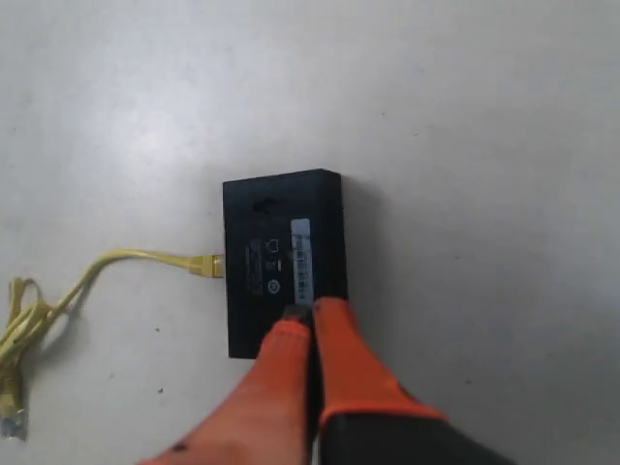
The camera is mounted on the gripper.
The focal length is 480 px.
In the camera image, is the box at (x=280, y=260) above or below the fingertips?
Above
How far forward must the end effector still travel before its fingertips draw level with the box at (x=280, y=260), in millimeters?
91mm
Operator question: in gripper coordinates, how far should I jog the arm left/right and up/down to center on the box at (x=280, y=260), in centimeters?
Left: 1.3cm, down: 2.1cm
